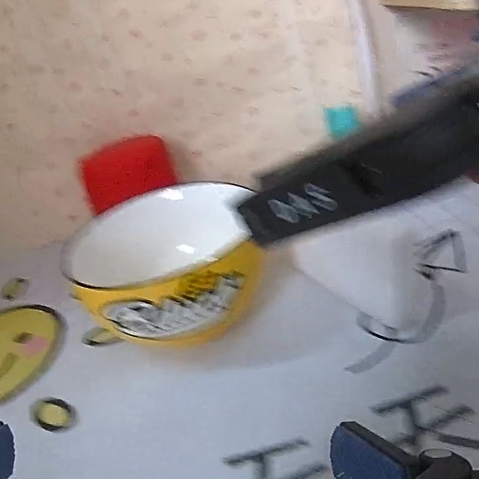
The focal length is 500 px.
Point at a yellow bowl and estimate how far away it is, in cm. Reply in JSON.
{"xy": [176, 232], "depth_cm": 31.4}
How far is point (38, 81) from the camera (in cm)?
37.9
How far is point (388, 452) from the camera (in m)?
0.10
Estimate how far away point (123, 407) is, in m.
0.26
